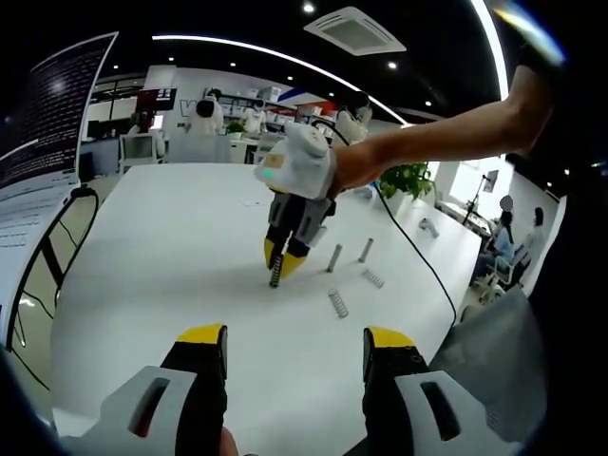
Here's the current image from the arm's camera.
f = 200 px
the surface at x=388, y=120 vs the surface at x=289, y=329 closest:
The surface at x=289, y=329.
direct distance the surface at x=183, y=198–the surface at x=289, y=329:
49.5 cm.
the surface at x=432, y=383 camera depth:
4.5 cm.
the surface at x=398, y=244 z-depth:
59.1 cm.
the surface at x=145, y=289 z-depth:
22.6 cm.
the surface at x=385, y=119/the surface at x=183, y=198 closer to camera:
The surface at x=183, y=198.
